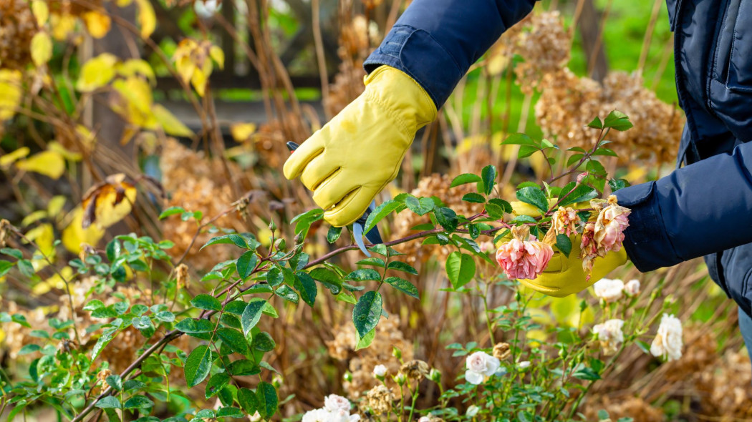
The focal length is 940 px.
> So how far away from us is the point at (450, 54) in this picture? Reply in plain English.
The distance from the camera to the point at (450, 54) is 108.1 centimetres.
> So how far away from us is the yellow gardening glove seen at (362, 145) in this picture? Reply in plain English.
The distance from the camera to the yellow gardening glove seen at (362, 145) is 106.7 centimetres.
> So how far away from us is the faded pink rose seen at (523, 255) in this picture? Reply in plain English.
The distance from the camera to the faded pink rose seen at (523, 255) is 89.3 centimetres.
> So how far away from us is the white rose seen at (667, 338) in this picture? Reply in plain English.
The distance from the camera to the white rose seen at (667, 338) is 116.5 centimetres.
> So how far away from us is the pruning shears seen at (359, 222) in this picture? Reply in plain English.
The distance from the camera to the pruning shears seen at (359, 222) is 108.4 centimetres.
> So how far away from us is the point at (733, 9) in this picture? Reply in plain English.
The distance from the camera to the point at (733, 9) is 100.0 centimetres.
